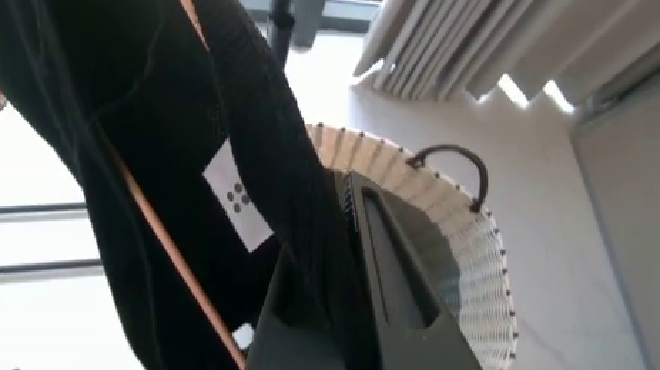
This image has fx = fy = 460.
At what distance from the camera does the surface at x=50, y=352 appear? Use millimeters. roughly 952 millimeters
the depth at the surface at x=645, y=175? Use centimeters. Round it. roughly 136 centimeters
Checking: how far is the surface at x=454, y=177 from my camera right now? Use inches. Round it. roughly 52 inches
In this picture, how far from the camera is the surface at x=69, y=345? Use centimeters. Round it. roughly 97 centimeters
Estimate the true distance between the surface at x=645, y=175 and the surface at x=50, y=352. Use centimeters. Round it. roughly 161 centimeters
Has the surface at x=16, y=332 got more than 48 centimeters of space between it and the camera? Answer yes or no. yes
